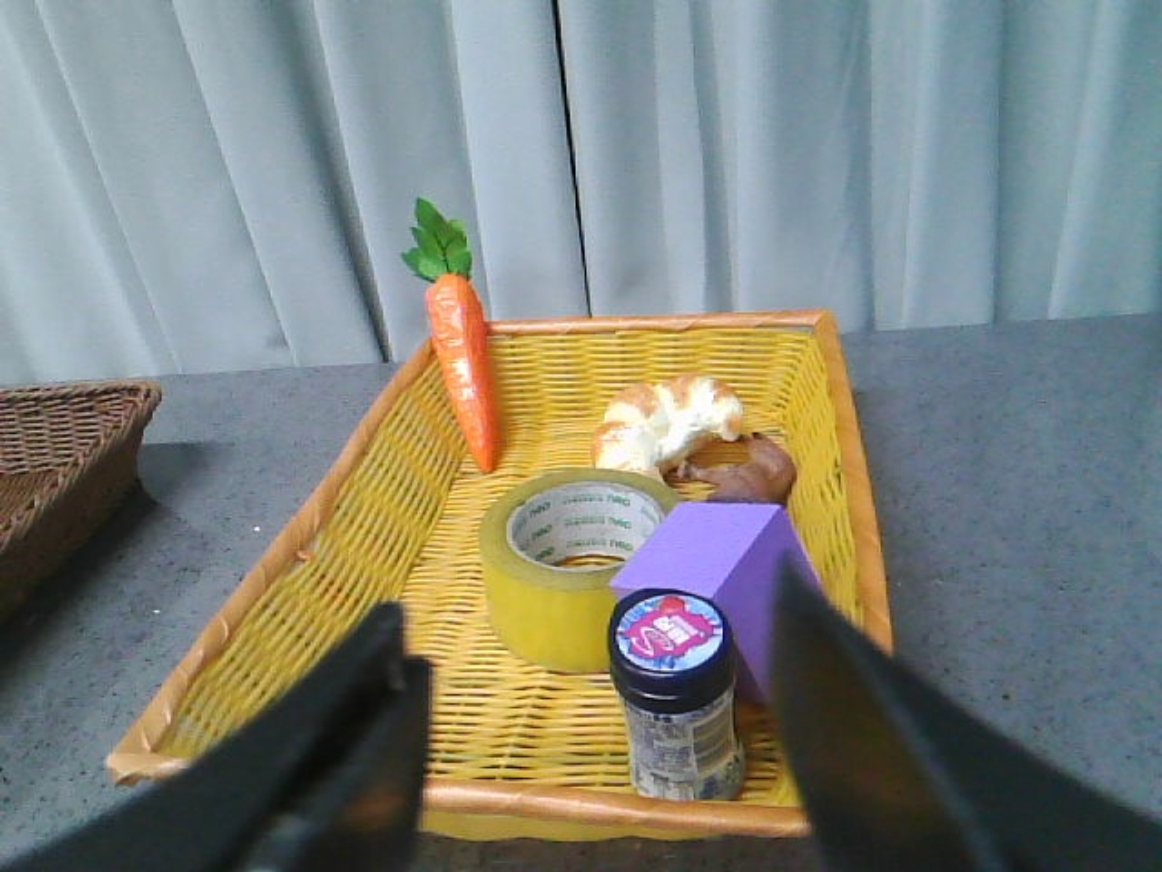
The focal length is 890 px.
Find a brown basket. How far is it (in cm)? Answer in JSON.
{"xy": [69, 436], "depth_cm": 66.6}
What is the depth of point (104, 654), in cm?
49.9
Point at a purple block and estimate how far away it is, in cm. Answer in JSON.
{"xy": [719, 553], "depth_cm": 37.9}
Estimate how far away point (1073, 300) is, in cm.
72.9
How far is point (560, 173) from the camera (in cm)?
71.4
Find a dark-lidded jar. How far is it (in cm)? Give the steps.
Pixel: (672, 644)
Endpoints: (622, 700), (732, 689)
Apparent span = √((732 - 622)² + (700 - 689)²) = 111 px
Actual span ≈ 4.1 cm
Distance from the camera = focal length · actual span / apparent span = 890 · 4.1 / 111 = 32.9 cm
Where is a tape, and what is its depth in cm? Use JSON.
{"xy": [563, 522], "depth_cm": 50.0}
